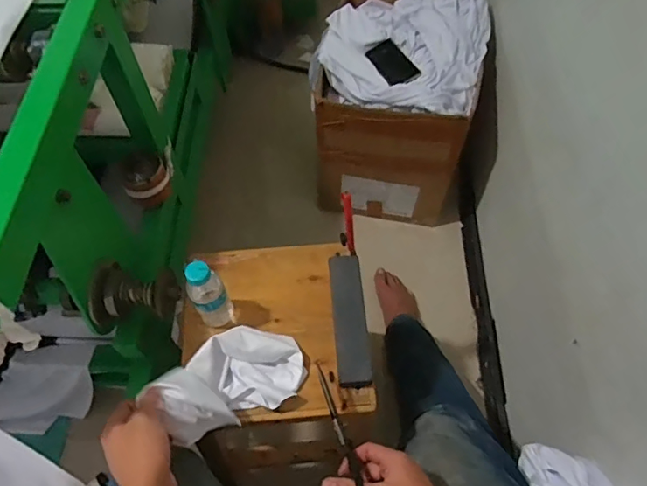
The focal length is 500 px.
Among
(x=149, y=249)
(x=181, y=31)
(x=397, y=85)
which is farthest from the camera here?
(x=181, y=31)

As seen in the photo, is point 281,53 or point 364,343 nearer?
point 364,343

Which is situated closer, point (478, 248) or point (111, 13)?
point (111, 13)

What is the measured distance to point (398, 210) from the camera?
55.72 inches

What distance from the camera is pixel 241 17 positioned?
172.7 cm

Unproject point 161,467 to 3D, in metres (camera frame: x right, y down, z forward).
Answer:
(-0.165, 0.228, 0.505)

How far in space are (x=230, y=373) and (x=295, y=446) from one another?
1.126 ft

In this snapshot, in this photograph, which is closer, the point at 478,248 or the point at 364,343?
the point at 364,343

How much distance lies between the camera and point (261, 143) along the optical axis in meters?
2.05

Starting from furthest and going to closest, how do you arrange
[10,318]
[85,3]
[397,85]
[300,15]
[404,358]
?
[300,15] > [397,85] > [404,358] > [85,3] > [10,318]

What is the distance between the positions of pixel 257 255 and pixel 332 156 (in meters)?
0.56

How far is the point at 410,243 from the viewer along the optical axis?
4.873 feet

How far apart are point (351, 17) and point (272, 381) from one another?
98.0cm

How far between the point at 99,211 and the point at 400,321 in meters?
0.68

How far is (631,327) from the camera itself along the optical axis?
669mm

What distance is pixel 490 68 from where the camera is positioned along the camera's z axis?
4.420ft

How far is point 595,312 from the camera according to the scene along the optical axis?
2.518 ft

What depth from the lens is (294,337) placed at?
739 mm

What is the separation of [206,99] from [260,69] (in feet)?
2.12

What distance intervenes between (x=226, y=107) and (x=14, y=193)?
1496 millimetres

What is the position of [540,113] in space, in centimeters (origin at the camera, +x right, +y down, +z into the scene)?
(43.6, -26.0, 99.6)

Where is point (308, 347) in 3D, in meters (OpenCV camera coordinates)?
(-0.023, 0.154, 0.731)

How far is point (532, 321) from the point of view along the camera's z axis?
1.04m
